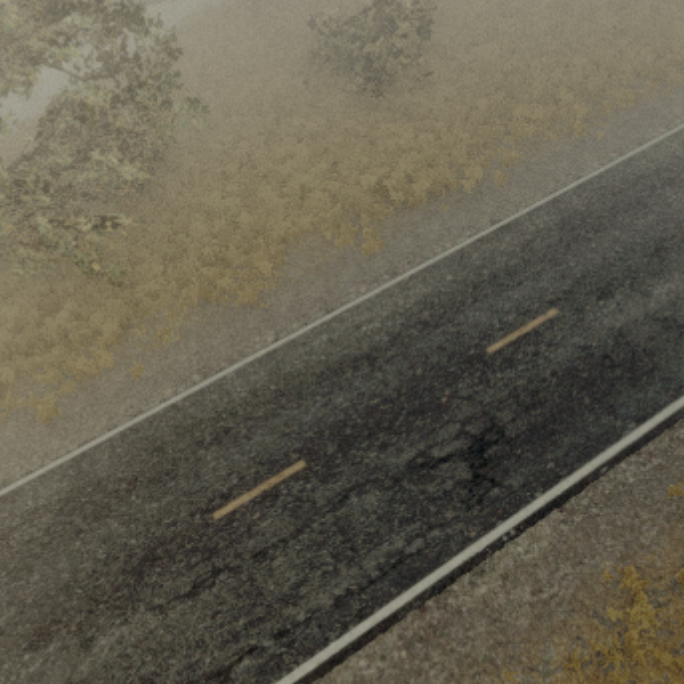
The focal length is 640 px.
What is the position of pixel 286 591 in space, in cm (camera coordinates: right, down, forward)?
(-107, 481, 1208)

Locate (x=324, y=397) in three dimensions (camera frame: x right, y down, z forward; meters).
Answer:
(-0.43, 1.35, 15.10)

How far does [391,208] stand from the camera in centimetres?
1970

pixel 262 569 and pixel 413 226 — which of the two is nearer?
pixel 262 569

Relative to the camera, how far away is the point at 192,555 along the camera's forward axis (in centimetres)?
1278

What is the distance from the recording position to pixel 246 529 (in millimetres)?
13023

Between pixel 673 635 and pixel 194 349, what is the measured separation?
1254 centimetres

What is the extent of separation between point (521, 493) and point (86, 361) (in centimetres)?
1131

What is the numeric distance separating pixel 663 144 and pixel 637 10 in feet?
33.6

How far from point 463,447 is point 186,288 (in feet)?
31.1

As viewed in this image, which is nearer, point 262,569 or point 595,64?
point 262,569

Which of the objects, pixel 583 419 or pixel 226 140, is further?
pixel 226 140

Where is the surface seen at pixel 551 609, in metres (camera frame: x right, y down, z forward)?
(3.84, 4.92, 11.46)

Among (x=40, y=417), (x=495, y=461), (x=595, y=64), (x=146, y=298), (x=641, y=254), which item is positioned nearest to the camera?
(x=495, y=461)

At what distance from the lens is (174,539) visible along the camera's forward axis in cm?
1307

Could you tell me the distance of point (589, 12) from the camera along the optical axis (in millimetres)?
27637

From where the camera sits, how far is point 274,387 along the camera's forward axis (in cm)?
1556

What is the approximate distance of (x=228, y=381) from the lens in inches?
628

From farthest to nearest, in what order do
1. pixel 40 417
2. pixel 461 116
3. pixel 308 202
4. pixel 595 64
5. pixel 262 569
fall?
pixel 595 64 → pixel 461 116 → pixel 308 202 → pixel 40 417 → pixel 262 569

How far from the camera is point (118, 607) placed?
1225 cm

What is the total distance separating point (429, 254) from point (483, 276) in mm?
1926

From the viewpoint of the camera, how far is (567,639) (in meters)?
11.1

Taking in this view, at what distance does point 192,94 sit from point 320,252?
38.5 feet
